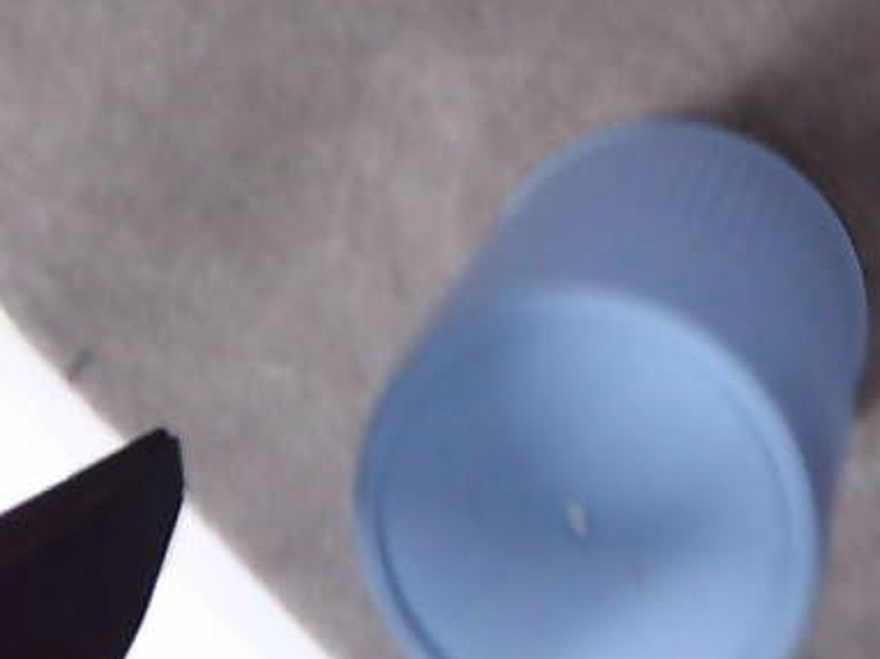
How far is the cupholder seen at (602, 491) from my fingertips, in inches?
0.3 inches
